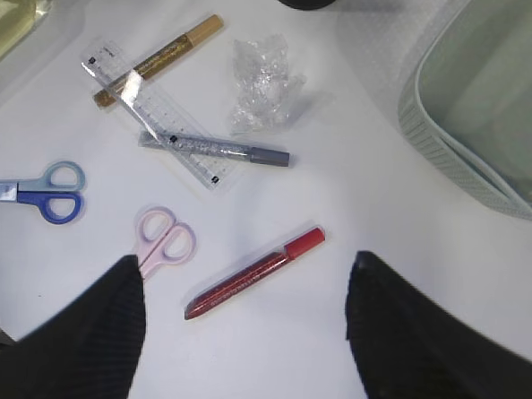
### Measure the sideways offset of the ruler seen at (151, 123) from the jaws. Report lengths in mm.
Left 75 mm

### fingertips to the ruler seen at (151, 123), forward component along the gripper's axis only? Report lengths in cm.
26.9 cm

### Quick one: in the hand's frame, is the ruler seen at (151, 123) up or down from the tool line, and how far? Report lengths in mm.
Down 46 mm

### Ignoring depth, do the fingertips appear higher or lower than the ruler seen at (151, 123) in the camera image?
Lower

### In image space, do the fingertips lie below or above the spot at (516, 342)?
Above

